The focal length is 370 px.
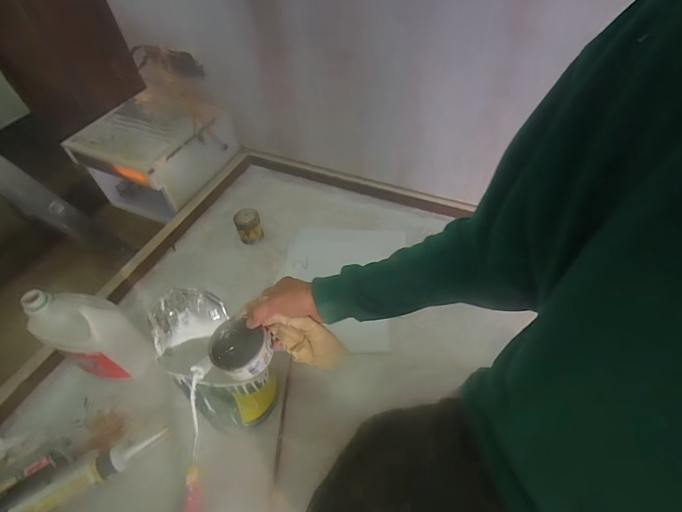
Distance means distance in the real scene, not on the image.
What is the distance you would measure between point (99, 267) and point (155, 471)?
4.126 feet

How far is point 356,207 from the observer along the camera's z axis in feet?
3.887

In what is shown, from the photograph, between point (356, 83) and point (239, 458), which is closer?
point (239, 458)

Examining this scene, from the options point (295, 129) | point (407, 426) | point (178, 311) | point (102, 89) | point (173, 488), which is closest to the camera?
point (407, 426)

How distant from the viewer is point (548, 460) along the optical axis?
12.02 inches

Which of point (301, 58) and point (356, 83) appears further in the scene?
point (356, 83)

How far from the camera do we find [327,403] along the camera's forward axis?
788 millimetres

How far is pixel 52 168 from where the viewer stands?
202.0 cm

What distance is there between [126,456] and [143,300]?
1.320ft

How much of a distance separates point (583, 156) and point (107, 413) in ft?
3.193

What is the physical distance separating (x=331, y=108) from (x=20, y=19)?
4.066ft

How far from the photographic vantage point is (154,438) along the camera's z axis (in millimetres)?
745

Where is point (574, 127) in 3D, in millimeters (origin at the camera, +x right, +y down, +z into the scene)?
(136, -75, 212)

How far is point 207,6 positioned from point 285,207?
56.2cm

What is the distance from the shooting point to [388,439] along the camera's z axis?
1.745 feet

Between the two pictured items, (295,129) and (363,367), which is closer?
(363,367)

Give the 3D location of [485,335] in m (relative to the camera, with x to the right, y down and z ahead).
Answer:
(0.319, 0.175, 0.804)

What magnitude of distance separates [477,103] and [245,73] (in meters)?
0.623

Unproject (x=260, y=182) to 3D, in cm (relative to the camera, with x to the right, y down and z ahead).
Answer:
(-28.5, -26.1, 130.1)

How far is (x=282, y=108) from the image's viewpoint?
3.601 ft

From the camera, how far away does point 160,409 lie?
2.608ft

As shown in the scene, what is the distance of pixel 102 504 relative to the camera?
66.3cm

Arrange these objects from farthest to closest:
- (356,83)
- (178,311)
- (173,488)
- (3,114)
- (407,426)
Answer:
(3,114) → (356,83) → (173,488) → (178,311) → (407,426)
